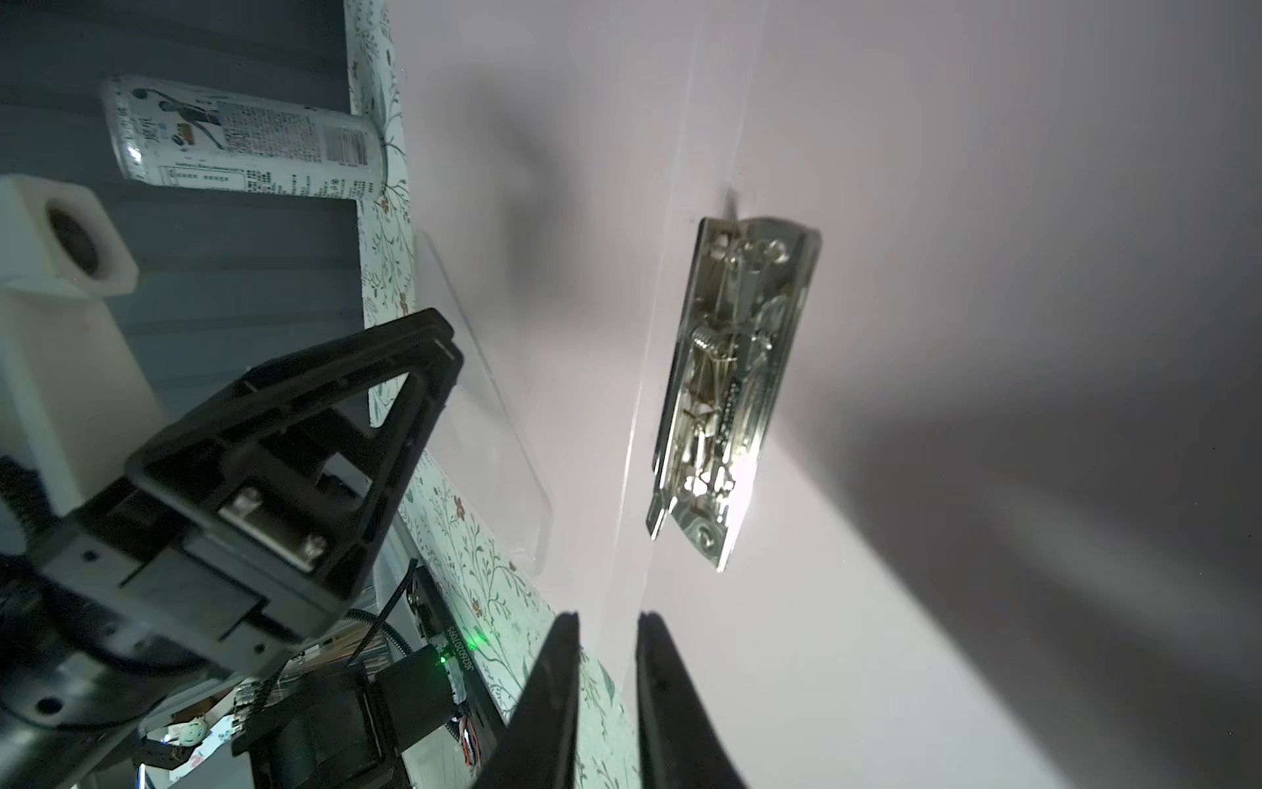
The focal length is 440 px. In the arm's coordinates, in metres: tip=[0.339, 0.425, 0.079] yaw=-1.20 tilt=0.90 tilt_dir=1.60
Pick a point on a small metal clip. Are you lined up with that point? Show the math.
Small metal clip: pixel (756, 256)
Where the gripper would land, going straight down: (760, 533)
Offset right in the image ≈ -0.005 m
Offset up in the image ≈ 0.076 m
Image right, in the arm's axes = (cos(yaw), sin(yaw)) = (cos(-1.20), sin(-1.20)) = (0.362, -0.932)
Image up, in the arm's axes = (-sin(yaw), cos(yaw)) = (0.932, 0.362)
Move = offset right × image right + offset up × image up = -0.005 × (0.362, -0.932) + 0.076 × (0.932, 0.362) = (0.069, 0.032) m
New position = tip + move = (0.339, 0.425) + (0.069, 0.032) = (0.408, 0.457) m
Distance to move = √(0.069² + 0.032²) = 0.076 m
Lined up (within 0.02 m)? 0.076 ≥ 0.02, so no
